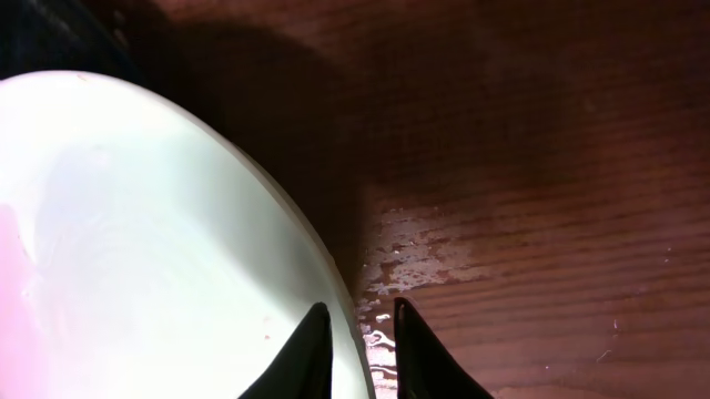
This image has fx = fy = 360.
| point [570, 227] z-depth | 5.0 in. |
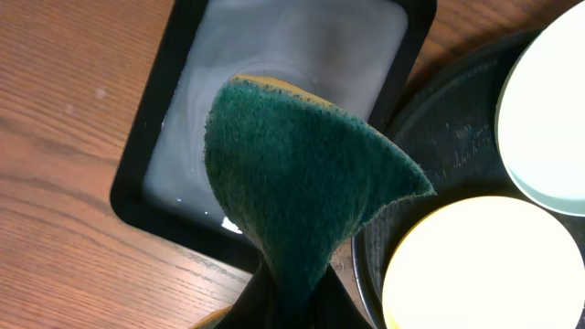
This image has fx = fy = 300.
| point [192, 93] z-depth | 10.6 in. |
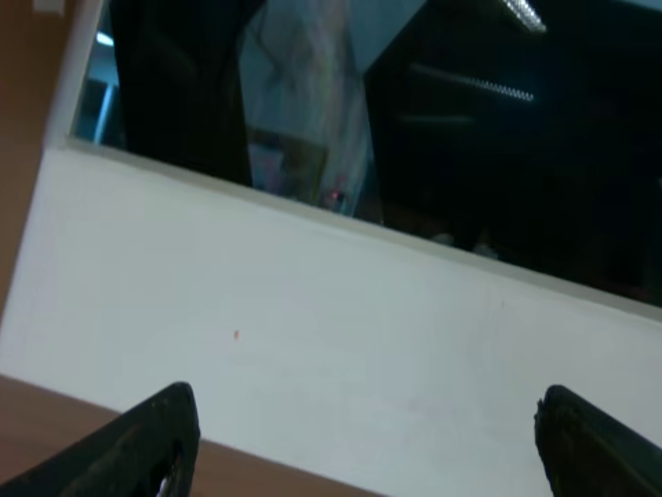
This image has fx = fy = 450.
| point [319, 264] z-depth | 25.3 in. |
